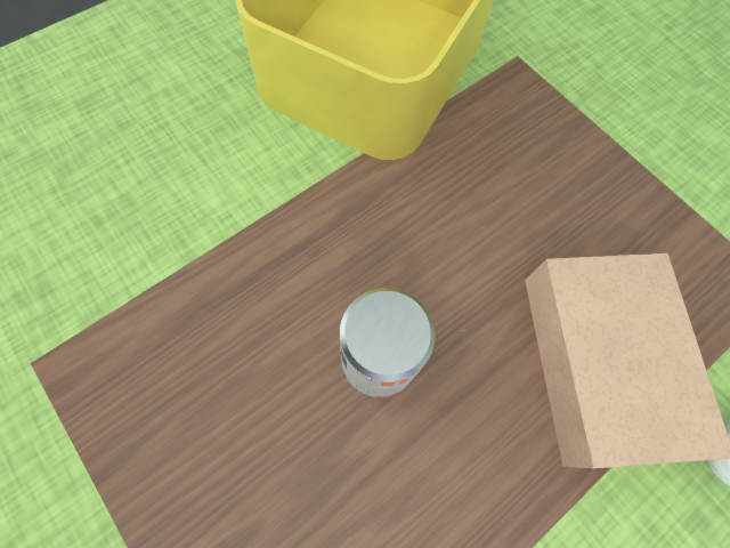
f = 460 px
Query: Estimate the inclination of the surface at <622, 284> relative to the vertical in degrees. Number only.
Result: 90
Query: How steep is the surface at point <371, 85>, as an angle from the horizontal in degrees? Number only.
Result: 90
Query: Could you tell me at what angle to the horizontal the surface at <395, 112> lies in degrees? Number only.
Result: 90
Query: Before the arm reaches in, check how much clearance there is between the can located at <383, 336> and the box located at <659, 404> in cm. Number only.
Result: 12.4
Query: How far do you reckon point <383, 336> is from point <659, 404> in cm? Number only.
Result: 24.7
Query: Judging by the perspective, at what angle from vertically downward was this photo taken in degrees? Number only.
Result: 22
